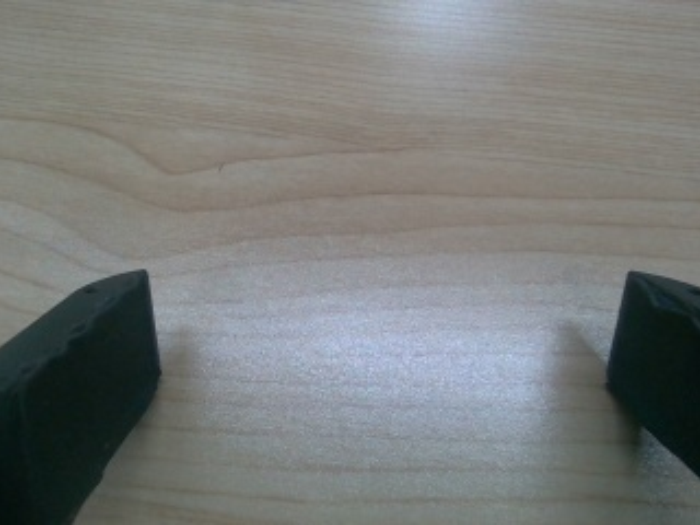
If you measured from the camera, would the spot at (327, 182) or the spot at (497, 51) be closer?
spot at (327, 182)
Depth estimate for the spot at (534, 165), please. (in meters)
0.123
Estimate depth: the spot at (462, 316). (in meters)
0.104
Distance between the spot at (462, 316) and the spot at (534, 165) please
(in meters)
0.047
Estimate the distance from the camera to the spot at (652, 226). (in meters)
0.115
What's the distance to the spot at (351, 276) from the camera position, in meters?
0.108
Tell me the distance between the camera and the spot at (399, 456). (in meters)
0.091
